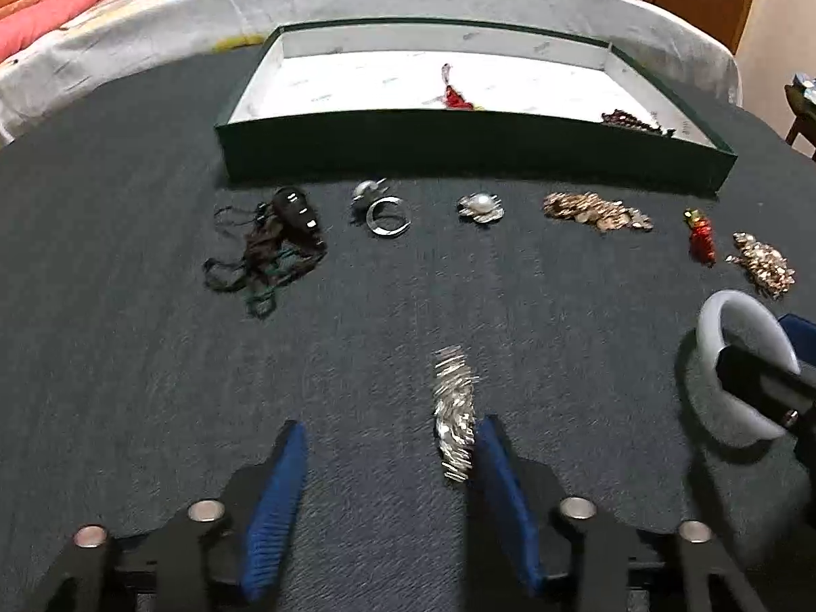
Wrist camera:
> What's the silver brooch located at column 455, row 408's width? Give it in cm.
Close to 1.4 cm.
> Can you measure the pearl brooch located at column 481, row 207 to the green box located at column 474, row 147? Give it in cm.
approx 4.1 cm
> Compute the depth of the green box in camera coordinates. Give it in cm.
I'd say 19.8 cm.
